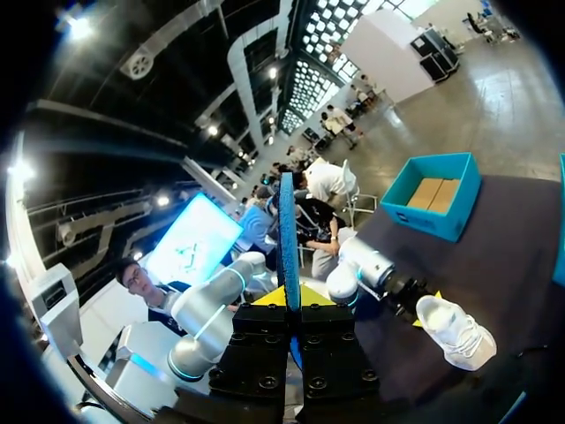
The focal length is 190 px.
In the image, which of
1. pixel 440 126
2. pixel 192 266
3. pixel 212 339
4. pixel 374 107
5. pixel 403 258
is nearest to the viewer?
pixel 212 339

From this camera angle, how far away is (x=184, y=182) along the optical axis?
5.881 meters

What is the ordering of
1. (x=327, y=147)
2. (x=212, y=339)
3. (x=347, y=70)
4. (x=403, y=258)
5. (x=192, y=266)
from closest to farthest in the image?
(x=212, y=339) → (x=403, y=258) → (x=192, y=266) → (x=347, y=70) → (x=327, y=147)

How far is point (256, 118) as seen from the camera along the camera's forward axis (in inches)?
266.96

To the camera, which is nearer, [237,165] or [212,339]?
[212,339]

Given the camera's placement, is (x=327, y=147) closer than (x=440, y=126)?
No

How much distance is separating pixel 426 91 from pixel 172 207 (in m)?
8.788

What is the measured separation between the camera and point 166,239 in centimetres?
156.4

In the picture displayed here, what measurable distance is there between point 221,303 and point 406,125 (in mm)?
4452

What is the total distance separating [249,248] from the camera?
3590 mm

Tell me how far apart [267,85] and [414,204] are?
7.002 m

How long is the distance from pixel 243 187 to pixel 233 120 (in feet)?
9.013

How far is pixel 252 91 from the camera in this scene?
534.8 centimetres

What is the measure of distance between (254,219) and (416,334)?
304.4cm

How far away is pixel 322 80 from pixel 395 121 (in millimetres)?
3483

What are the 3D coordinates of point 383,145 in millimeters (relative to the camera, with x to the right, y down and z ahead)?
(1983, -1612, 3611)

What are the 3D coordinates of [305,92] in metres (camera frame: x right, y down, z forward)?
(0.429, -4.958, 6.175)

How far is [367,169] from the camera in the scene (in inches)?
140.46

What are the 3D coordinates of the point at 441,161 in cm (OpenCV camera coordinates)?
(61.4, -23.5, 57.3)

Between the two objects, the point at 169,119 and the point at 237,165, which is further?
the point at 237,165

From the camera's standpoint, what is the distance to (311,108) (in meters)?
6.541

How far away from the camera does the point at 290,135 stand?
7093mm

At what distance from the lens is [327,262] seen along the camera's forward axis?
1.550 meters
